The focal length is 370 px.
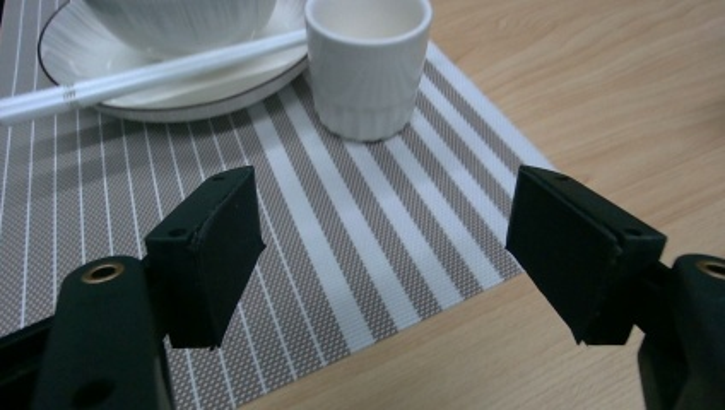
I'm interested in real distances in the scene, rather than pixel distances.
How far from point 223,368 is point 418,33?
0.17m

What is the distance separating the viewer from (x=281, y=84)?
0.22 m

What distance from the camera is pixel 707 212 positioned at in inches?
7.89

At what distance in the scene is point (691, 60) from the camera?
281 mm

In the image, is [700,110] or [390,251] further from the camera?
[700,110]

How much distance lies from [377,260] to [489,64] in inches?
7.20

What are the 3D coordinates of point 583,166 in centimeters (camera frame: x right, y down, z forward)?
(13.1, -2.3, 21.8)

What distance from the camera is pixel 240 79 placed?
0.24 metres

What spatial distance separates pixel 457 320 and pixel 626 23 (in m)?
0.31

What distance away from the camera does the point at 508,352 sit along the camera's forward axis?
15.8 centimetres

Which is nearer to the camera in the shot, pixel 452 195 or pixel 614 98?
pixel 452 195

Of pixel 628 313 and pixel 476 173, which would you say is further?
pixel 476 173

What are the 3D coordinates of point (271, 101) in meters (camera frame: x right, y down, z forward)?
(-0.061, -0.069, 0.246)

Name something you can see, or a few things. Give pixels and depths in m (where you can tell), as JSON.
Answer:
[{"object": "striped placemat", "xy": [359, 231], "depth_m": 0.191}, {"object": "plate", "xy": [170, 86]}, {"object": "mat", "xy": [378, 195], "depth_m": 0.203}]

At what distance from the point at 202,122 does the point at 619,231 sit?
0.23 meters

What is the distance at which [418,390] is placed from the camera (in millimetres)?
150

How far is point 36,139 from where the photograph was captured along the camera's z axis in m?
0.22

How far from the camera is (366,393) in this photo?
14.9cm
